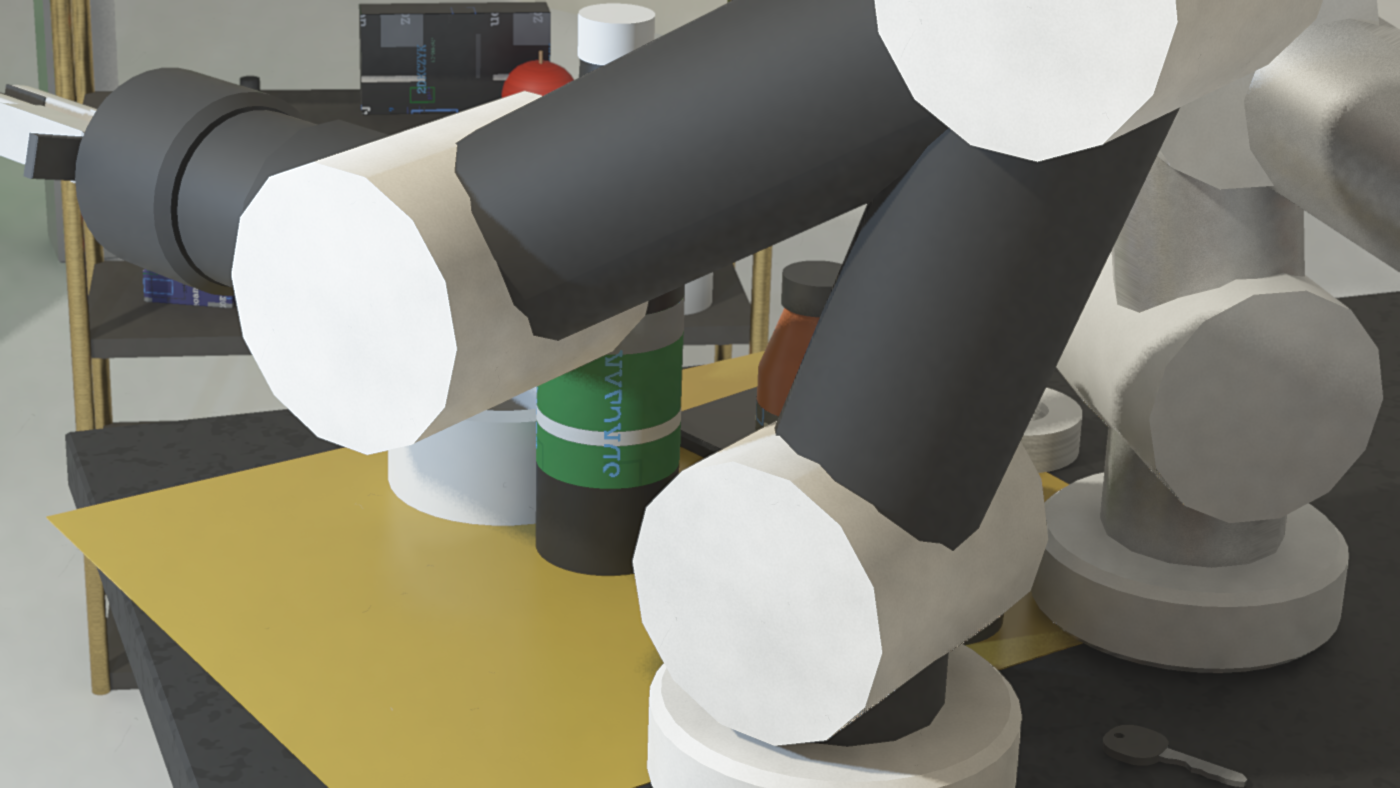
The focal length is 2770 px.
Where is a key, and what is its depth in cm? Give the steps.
Pixel: (1156, 750)
Endpoints: (1103, 737), (1223, 767)
Size in the image = √((1223 − 1103)² + (767 − 737)²) = 124 px
Actual size ≈ 4.5 cm
Depth = focal length × actual size ÷ size in the image = 2770 × 4.5 ÷ 124 = 100.5 cm
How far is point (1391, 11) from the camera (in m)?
3.717
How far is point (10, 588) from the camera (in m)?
2.623
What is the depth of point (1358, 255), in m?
3.613
